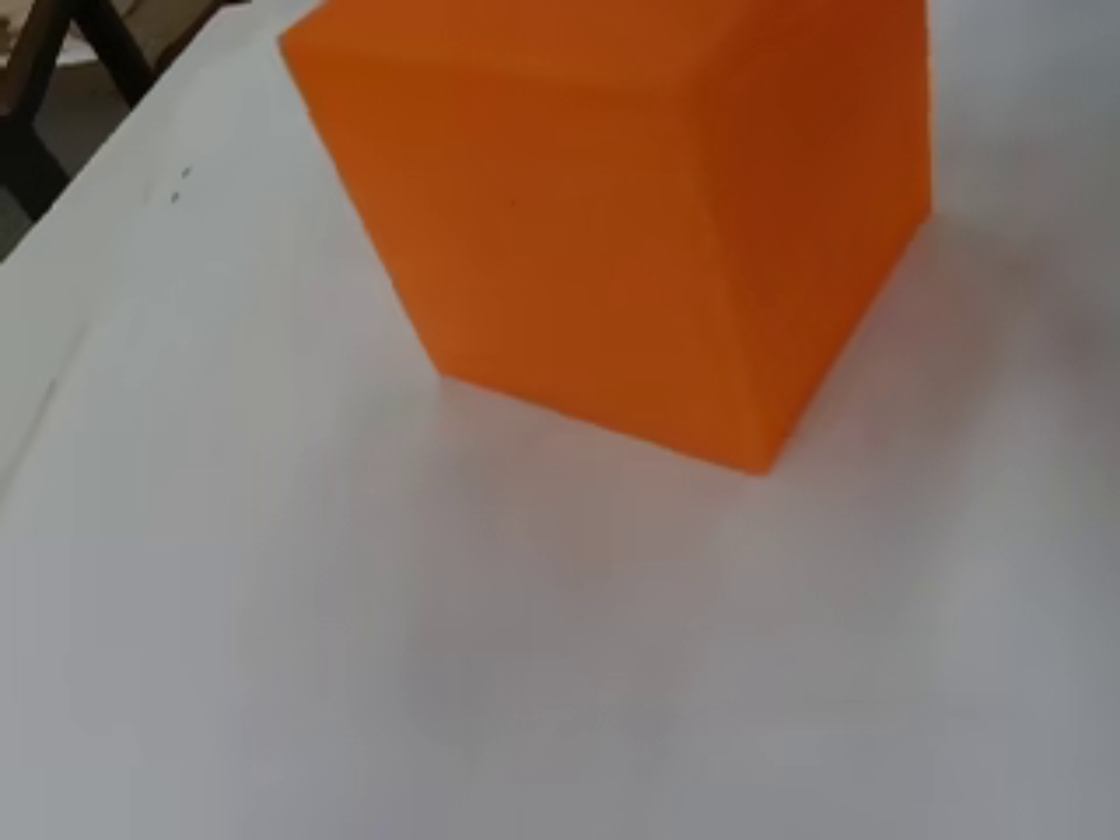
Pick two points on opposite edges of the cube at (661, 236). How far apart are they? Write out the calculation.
Physical span ≈ 6.8 cm
Edges: (372, 236), (911, 236)
Span in the image = 911 - 372 = 539 px
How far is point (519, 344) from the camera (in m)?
0.129
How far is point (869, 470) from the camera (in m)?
0.117
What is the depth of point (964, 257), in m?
0.134
